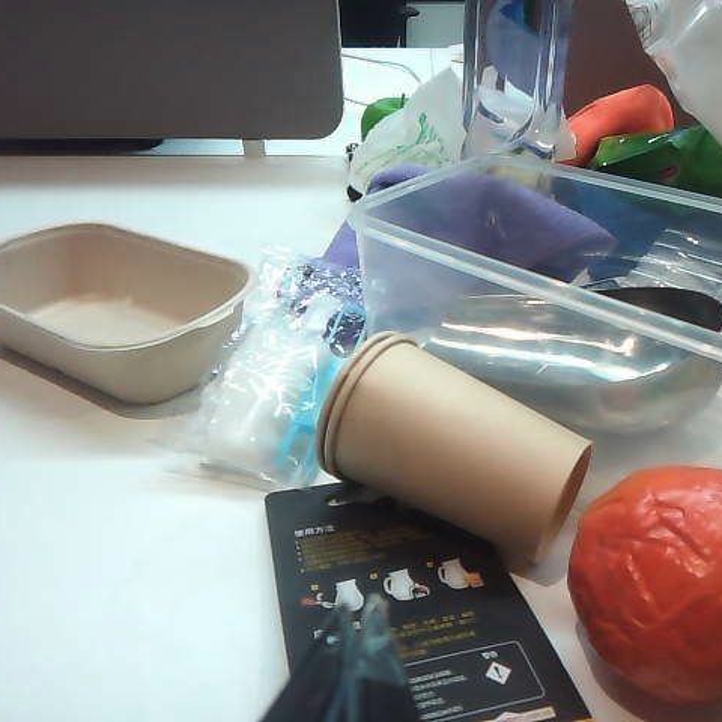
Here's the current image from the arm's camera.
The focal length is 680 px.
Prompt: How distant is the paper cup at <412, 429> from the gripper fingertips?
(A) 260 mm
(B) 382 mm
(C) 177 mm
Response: C

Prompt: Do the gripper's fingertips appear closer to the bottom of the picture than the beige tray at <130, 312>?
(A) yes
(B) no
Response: A

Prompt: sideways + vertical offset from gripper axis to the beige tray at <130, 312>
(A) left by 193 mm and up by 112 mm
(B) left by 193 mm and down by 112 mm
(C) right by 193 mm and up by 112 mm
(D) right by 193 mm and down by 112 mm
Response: B

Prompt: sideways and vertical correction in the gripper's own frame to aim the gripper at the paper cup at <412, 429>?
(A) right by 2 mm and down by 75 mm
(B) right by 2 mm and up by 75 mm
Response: A

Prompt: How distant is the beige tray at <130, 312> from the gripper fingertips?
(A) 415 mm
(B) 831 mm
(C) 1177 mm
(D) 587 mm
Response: A

